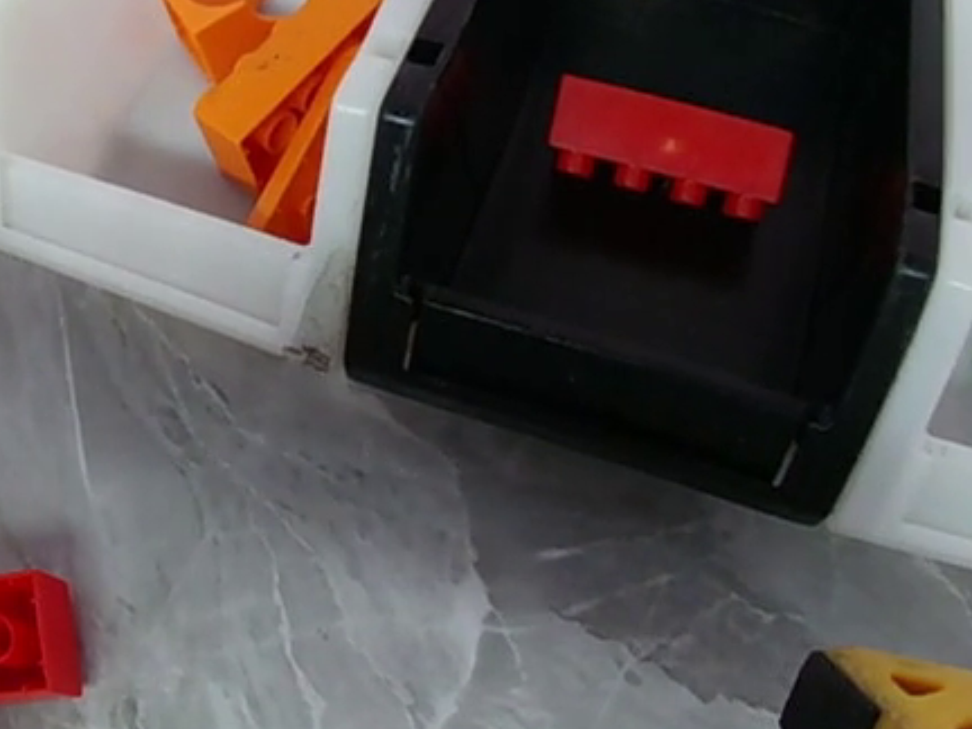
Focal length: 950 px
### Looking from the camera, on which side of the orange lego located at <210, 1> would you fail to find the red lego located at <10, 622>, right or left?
Right.

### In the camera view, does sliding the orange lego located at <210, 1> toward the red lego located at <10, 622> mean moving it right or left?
Left.

